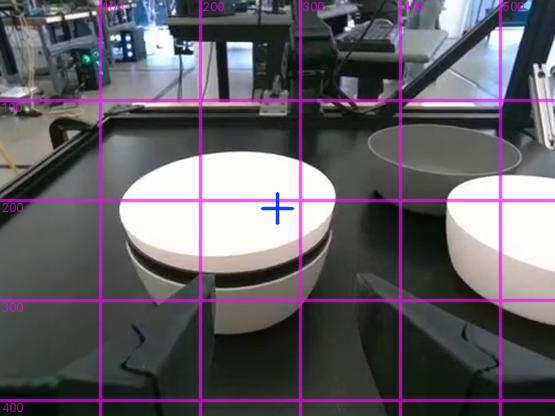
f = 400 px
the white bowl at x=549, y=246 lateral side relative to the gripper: Right.
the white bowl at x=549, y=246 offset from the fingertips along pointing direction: 228 mm.
